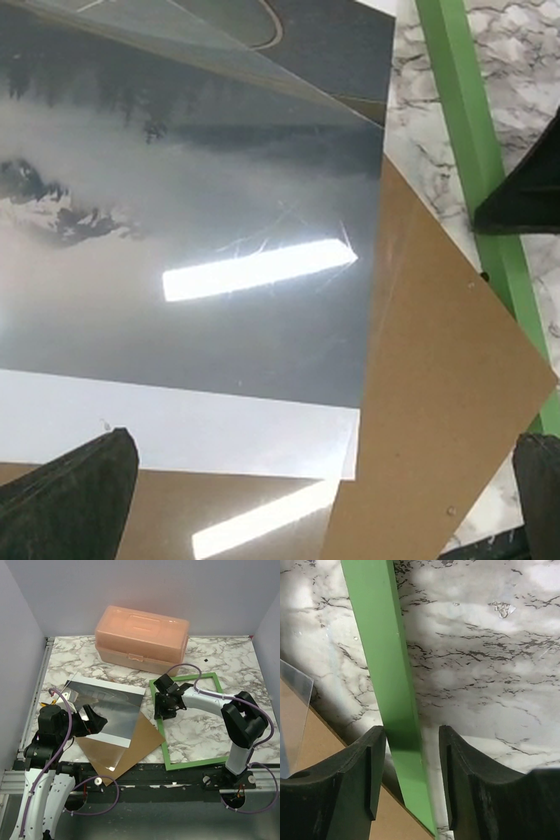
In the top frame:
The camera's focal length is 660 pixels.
Tell me the sideways distance I'd have to cover to line up with the brown board at pixel (439, 394).
Options: 6 cm to the left | 6 cm to the right

6 cm to the right

Compute the distance along the gripper's forward axis from the finger tips to the brown board at pixel (439, 394).
Options: 35 cm | 23 cm | 16 cm | 11 cm

16 cm

